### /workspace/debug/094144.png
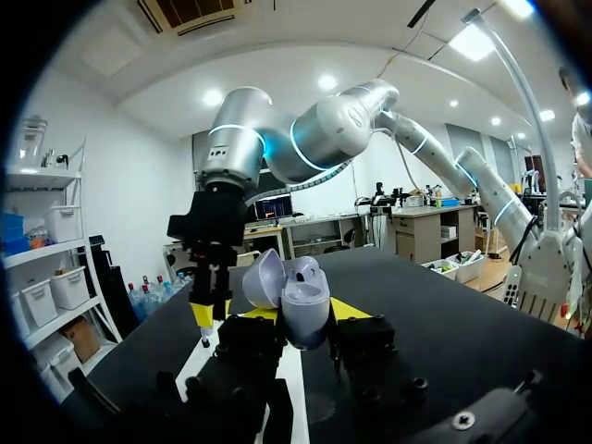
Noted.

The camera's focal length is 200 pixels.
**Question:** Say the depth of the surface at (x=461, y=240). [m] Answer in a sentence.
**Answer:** The distance from the camera to the surface at (x=461, y=240) is 1.6 m.

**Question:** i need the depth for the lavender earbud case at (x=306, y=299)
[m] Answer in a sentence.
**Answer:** The distance between the camera and the lavender earbud case at (x=306, y=299) comes out to 0.1 m.

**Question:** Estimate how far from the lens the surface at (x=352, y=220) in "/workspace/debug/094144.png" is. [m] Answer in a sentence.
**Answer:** In camera coordinates, the surface at (x=352, y=220) in "/workspace/debug/094144.png" has a depth of 2.5 m.

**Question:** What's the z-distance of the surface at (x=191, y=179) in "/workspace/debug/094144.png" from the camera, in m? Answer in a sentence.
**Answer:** The camera sees the surface at (x=191, y=179) in "/workspace/debug/094144.png" at a depth of 2.9 m.

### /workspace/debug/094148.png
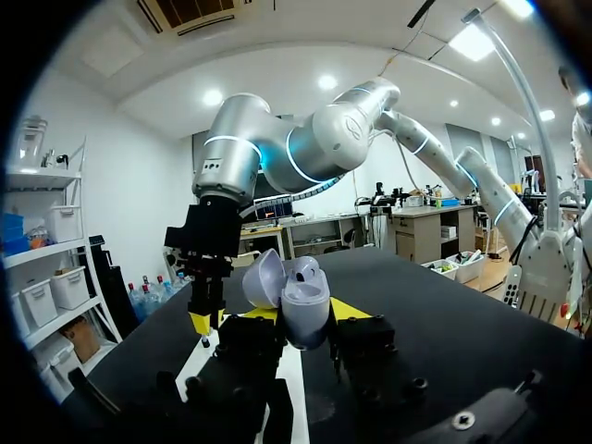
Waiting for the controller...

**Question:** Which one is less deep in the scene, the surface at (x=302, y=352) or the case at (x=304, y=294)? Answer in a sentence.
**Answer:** When the surface at (x=302, y=352) and the case at (x=304, y=294) are compared by distance to the camera, the closer is the case at (x=304, y=294).

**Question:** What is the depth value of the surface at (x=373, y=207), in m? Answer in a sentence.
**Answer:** The distance between the lens and the surface at (x=373, y=207) is 2.1 m.

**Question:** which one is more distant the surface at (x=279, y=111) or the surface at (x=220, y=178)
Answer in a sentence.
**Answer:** As for the surface at (x=279, y=111) and the surface at (x=220, y=178), the farther away is the surface at (x=279, y=111).

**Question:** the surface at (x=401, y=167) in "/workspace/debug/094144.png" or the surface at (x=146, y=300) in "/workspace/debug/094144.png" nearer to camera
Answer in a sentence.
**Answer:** Comparing how far the surface at (x=401, y=167) in "/workspace/debug/094144.png" and the surface at (x=146, y=300) in "/workspace/debug/094144.png" are from the camera, the nearer is the surface at (x=146, y=300) in "/workspace/debug/094144.png".

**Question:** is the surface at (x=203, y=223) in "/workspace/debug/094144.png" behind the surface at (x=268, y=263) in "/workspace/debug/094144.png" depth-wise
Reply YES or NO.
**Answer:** YES

